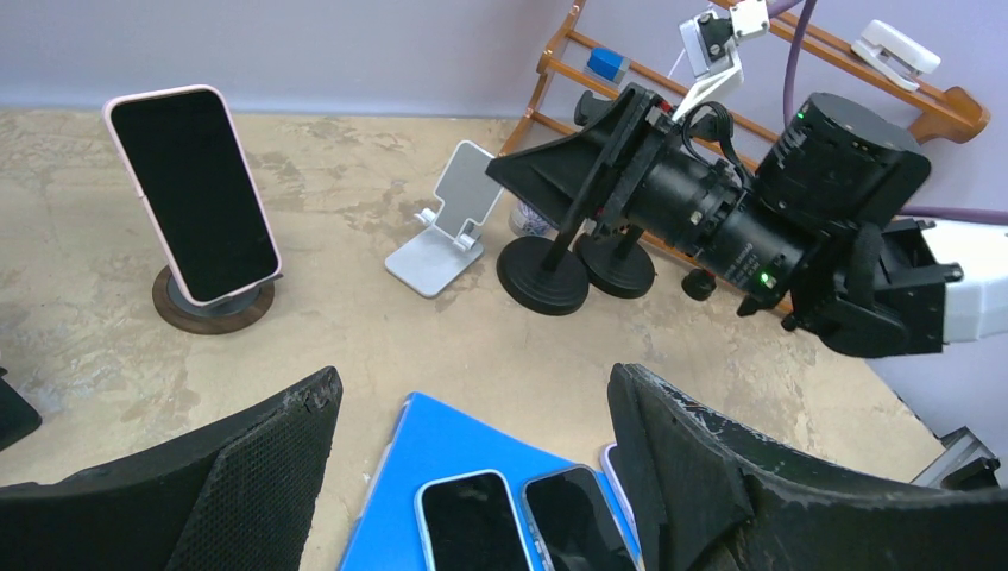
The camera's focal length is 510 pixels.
Input: If the arm is centered on the blue folder and needs to be centered on the phone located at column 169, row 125, does it move right or left in the camera view?
Output: Left.
Input: Which direction, left or right, must x grow across the image so that the blue folder gets a smaller x than the phone?
Output: Left.
